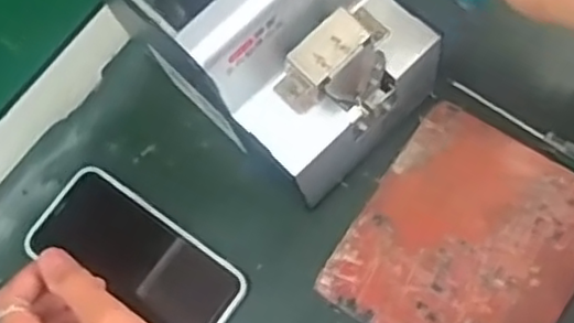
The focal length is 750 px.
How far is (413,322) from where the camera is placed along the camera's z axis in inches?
16.82

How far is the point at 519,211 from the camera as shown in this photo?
17.21 inches

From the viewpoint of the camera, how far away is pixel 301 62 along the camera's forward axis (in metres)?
0.419

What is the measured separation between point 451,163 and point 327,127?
0.081m

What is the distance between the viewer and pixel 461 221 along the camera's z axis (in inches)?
17.35

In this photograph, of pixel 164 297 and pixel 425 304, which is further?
pixel 164 297

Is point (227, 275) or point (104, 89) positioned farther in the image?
point (104, 89)

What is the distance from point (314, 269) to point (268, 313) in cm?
4.1

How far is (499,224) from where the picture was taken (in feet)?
1.429

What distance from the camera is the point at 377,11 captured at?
0.448m

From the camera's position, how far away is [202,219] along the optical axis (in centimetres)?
50.4

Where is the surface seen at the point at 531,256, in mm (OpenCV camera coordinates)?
(143, 55, 429)

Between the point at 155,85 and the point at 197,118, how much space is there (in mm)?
41

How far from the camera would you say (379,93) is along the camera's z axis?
0.445m

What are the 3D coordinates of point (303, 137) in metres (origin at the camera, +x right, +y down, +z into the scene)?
(0.010, -0.014, 0.435)

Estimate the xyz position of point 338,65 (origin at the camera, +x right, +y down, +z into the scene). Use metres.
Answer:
(0.029, -0.054, 0.421)

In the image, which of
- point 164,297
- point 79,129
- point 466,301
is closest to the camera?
point 466,301

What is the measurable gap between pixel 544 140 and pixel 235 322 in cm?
23.6

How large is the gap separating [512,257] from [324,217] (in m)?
0.126

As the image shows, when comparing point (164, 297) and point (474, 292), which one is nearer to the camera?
point (474, 292)

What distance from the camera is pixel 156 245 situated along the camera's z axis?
0.497 meters

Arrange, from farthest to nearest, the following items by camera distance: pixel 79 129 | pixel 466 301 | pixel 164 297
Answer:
pixel 79 129
pixel 164 297
pixel 466 301

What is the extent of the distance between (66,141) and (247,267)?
16.0 centimetres
